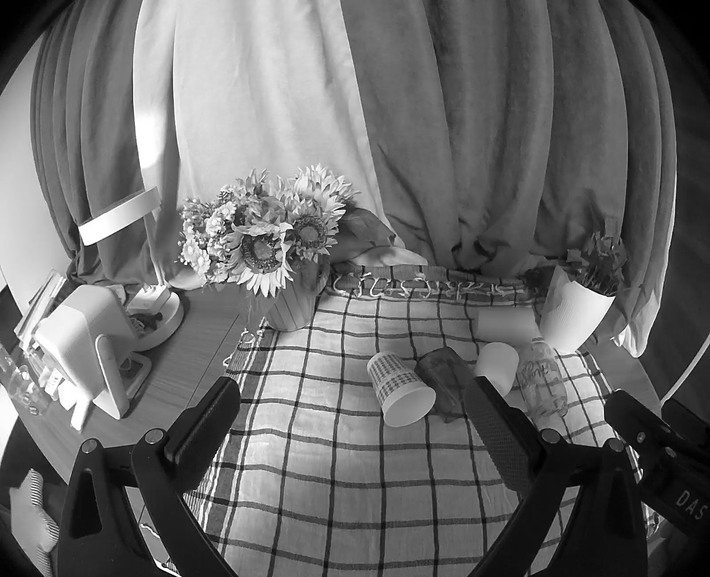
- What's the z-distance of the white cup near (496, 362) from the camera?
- 34.1 cm
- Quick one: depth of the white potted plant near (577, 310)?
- 35.1 cm
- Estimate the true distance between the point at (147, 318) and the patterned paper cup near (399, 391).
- 50.1 cm
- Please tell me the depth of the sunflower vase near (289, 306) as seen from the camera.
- 44.0 cm
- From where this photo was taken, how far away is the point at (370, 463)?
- 29.1 cm
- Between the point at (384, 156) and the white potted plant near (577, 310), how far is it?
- 46.3 cm
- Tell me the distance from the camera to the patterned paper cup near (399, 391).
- 30.7 cm
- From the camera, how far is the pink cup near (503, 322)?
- 41.4 cm
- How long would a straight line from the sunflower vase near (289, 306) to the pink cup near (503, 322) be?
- 36.6 cm
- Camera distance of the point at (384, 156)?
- 48.1 cm
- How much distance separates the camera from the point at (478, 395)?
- 9.3 cm
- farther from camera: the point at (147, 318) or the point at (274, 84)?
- the point at (147, 318)
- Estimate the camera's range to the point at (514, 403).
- 34.2 cm
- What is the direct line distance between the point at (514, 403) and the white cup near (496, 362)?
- 8.2 cm
